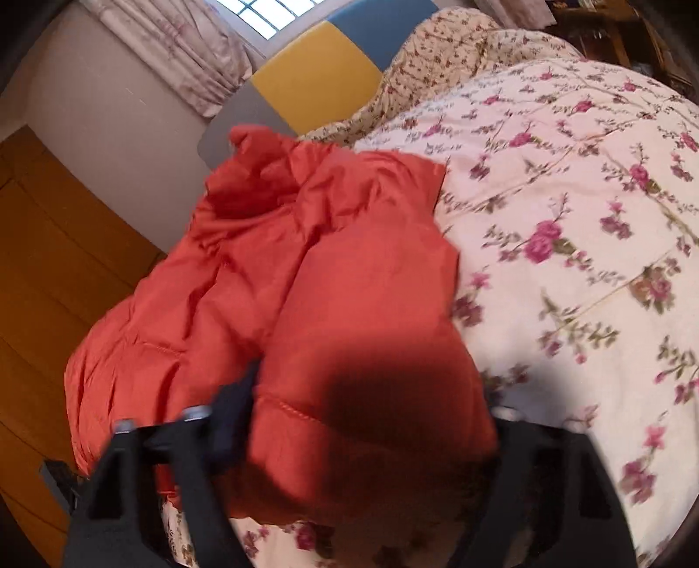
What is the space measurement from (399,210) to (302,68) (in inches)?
36.83

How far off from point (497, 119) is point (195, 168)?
1484 millimetres

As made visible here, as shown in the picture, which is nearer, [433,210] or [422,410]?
[422,410]

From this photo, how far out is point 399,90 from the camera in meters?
0.671

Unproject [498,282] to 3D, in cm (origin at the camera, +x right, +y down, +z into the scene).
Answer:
(7.4, -0.5, 11.9)

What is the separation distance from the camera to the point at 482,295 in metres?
0.121

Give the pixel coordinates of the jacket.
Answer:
[271,271]

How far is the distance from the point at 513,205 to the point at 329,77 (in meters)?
0.893

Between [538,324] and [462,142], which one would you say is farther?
[462,142]

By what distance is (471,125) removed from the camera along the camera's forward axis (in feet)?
0.695

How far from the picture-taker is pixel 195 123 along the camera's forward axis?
0.989 meters

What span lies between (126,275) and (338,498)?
181.5 centimetres

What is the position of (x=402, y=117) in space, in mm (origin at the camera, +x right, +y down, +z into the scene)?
(75, -245, 312)

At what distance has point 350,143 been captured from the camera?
2.582 feet

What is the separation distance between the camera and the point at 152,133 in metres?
0.959

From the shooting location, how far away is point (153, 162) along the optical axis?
109.0cm

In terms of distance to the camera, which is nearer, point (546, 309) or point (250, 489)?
point (250, 489)

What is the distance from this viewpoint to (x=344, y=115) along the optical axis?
757 millimetres
